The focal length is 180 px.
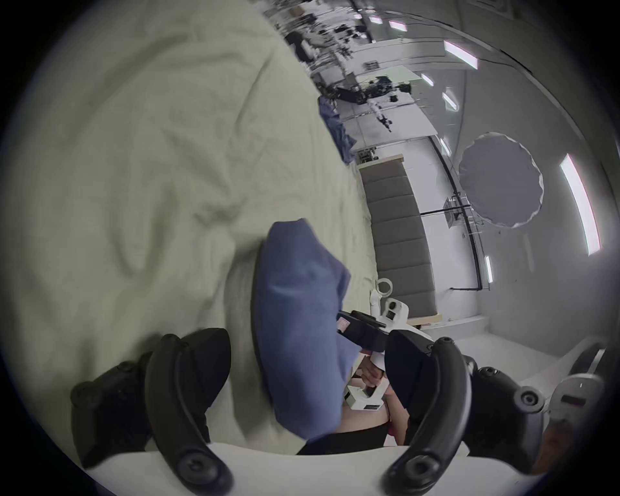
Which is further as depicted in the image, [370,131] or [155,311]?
[370,131]

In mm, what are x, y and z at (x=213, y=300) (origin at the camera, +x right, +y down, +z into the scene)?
(-60, 33, 102)

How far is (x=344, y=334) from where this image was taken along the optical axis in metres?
0.265

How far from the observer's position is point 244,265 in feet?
0.440

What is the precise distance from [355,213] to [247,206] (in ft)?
1.948

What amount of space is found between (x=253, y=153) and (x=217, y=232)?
98mm

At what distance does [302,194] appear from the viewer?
25.8 cm

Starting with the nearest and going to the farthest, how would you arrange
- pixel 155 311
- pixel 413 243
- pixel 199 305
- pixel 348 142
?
pixel 155 311 < pixel 199 305 < pixel 348 142 < pixel 413 243

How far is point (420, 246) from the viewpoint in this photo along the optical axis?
1.005m

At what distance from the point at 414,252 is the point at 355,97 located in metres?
2.297

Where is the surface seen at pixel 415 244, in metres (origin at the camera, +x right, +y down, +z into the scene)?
(0.655, -0.024, 1.018)

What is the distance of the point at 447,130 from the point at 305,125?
374.63 inches

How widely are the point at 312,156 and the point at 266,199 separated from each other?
0.217 m

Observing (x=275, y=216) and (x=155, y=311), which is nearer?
(x=155, y=311)

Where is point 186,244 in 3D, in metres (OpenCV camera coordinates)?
(-0.071, -0.003, 0.090)

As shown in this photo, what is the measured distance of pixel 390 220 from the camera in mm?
1120

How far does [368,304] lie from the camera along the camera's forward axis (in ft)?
2.180

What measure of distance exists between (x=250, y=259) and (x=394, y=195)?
1235 mm

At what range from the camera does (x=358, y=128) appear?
2.780 m

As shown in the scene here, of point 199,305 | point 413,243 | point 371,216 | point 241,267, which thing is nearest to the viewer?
point 199,305

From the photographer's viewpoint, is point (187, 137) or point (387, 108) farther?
point (387, 108)

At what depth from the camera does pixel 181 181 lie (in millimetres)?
89

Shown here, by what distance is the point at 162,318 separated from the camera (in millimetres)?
68
